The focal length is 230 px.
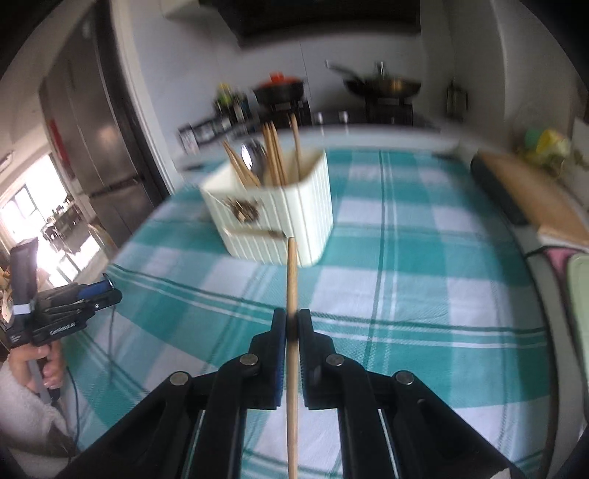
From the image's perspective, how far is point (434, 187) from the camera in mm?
411

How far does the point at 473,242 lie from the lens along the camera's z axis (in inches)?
11.19

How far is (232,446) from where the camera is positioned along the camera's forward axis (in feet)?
0.123

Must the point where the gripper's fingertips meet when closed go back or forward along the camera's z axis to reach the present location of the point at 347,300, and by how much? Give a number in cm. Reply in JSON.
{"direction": "forward", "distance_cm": 14.2}

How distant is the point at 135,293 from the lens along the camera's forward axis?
349 millimetres

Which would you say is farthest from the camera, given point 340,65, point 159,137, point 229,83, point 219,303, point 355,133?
point 229,83

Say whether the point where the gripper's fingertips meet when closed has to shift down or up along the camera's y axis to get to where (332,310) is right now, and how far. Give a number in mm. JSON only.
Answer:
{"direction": "down", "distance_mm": 30}

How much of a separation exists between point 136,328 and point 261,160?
0.346 meters

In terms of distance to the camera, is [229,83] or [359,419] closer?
[359,419]

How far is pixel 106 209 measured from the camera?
1.098 metres

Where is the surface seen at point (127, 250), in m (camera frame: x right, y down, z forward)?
(-0.411, -0.011, 0.465)

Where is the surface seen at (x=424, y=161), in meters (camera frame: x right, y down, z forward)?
(0.367, -0.254, 0.504)

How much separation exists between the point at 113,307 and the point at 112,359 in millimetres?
122

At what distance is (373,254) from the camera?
316 mm

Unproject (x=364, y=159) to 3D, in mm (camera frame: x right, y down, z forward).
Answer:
(200, -256, 552)

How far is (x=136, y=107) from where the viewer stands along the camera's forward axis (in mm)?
559

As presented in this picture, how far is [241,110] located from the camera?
101.5 cm

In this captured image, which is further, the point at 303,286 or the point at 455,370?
the point at 303,286

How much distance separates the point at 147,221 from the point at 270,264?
1.448 feet

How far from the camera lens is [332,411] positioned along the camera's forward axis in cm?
18.0

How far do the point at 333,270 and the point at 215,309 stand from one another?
174mm

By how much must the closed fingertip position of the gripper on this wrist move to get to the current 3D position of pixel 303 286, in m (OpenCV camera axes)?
(0.016, 0.006, 0.171)

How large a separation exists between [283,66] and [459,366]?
1.327 meters

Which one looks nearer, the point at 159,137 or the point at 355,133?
the point at 355,133

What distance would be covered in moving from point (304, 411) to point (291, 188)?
0.232 meters

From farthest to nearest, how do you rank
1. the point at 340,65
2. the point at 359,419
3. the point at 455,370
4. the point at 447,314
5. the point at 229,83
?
1. the point at 229,83
2. the point at 340,65
3. the point at 447,314
4. the point at 455,370
5. the point at 359,419

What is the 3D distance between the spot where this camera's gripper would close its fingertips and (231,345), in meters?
0.163
